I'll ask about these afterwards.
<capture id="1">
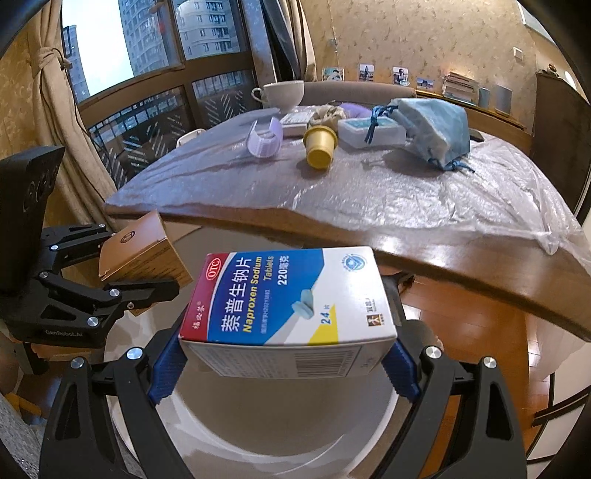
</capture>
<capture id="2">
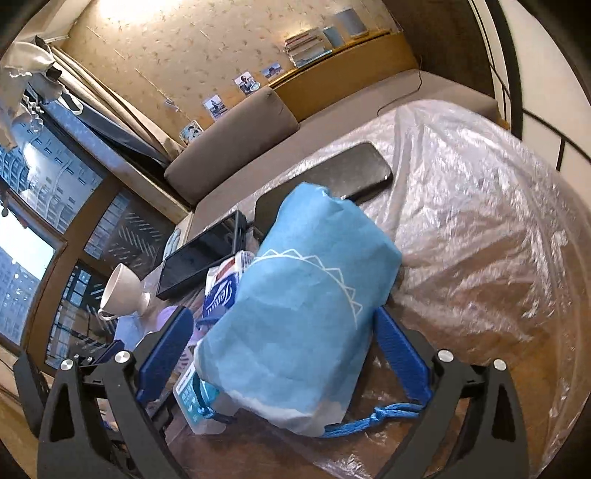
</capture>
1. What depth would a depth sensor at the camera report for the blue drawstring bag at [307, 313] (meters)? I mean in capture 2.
0.093
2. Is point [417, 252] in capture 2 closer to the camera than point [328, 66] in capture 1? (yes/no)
Yes.
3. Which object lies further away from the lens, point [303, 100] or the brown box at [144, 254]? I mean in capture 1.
point [303, 100]
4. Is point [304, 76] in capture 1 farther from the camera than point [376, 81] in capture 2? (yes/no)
Yes.
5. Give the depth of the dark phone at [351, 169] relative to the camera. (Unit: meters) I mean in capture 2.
0.192
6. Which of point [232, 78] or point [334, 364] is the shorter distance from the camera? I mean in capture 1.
point [334, 364]
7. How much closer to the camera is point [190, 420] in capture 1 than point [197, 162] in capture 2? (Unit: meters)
1.094
